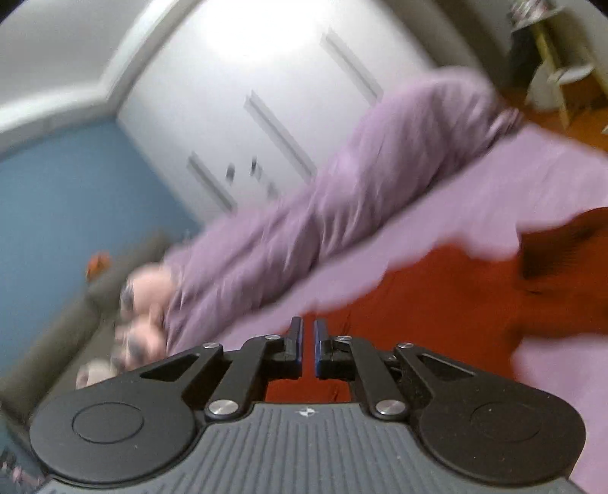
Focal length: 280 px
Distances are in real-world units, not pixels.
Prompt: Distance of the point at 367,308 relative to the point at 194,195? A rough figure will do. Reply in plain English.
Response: ~2.6 metres

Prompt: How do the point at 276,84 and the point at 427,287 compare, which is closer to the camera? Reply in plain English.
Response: The nearer one is the point at 427,287.

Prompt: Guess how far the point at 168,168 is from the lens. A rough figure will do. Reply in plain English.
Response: 2.5 metres from the camera.

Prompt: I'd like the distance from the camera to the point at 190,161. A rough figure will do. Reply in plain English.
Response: The camera is 2.4 metres from the point at 190,161.

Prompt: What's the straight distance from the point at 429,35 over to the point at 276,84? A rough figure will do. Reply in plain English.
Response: Around 2.0 metres, point to point.

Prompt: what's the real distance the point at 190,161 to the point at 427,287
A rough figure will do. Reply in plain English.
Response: Looks like 2.6 metres.

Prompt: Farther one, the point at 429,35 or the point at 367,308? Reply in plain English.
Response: The farther one is the point at 429,35.

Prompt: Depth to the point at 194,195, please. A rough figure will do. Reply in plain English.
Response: It's roughly 2.6 metres from the lens.

